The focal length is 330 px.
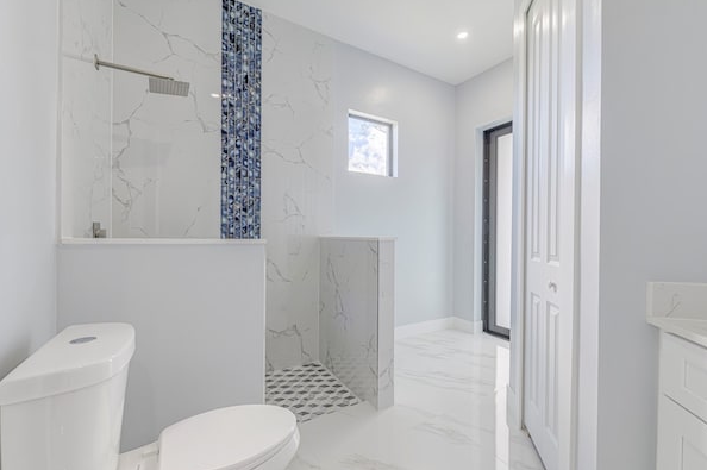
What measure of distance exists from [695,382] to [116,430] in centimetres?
146

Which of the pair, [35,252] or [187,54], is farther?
[187,54]

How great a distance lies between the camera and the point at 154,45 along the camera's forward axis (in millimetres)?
2267

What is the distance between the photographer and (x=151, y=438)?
4.56 ft

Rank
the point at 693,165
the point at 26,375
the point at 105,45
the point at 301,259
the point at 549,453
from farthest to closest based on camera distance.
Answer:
the point at 301,259
the point at 105,45
the point at 549,453
the point at 693,165
the point at 26,375

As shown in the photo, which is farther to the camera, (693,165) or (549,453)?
(549,453)

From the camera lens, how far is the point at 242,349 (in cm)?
153

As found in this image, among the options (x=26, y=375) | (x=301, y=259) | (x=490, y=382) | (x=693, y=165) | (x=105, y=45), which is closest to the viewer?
(x=26, y=375)

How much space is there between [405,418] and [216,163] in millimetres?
2104

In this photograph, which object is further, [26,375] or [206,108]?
[206,108]

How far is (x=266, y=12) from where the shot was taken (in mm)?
2630

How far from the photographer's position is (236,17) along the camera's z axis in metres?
2.52

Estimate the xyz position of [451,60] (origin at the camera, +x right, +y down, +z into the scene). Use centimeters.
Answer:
(96, -170, 328)

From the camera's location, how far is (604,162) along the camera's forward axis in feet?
3.24

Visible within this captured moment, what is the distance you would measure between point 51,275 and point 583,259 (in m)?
1.86

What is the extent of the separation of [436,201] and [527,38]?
2.05 metres

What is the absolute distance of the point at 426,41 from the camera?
9.75ft

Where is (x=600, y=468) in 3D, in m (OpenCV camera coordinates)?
(0.74, 0.70, 0.97)

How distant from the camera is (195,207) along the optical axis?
240cm

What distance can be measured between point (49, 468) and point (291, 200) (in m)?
2.19

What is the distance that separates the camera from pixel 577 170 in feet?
3.63

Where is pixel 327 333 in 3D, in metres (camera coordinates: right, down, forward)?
(-0.20, 0.80, 2.69)

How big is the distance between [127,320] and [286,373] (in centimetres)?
149
